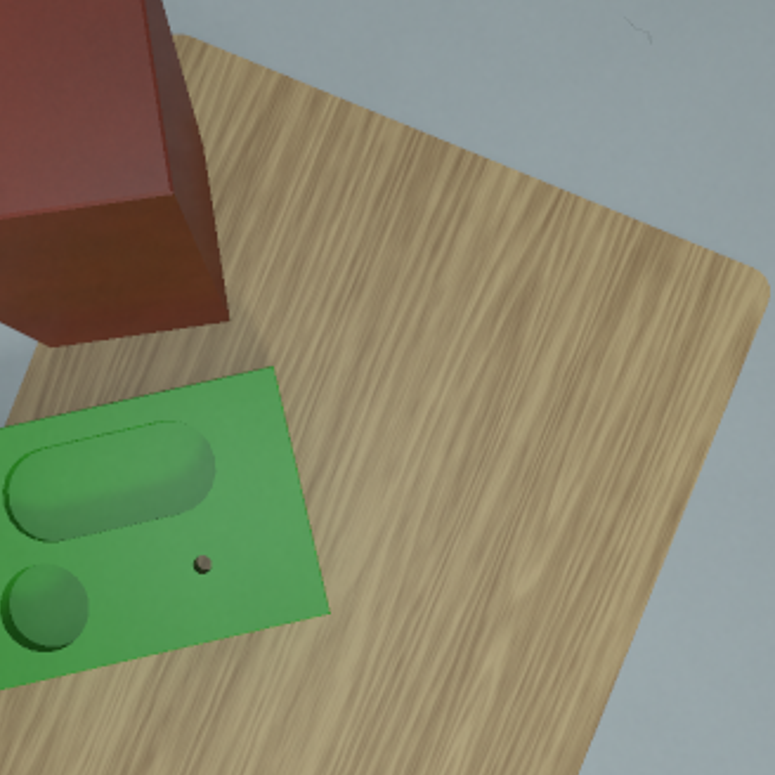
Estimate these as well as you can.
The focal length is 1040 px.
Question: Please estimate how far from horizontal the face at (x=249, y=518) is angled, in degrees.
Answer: 0 degrees

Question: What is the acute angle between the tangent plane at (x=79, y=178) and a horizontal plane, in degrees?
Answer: 0 degrees

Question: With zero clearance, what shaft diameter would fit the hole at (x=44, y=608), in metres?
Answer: 0.034 metres

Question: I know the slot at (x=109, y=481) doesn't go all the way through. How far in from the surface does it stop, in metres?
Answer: 0.008 metres

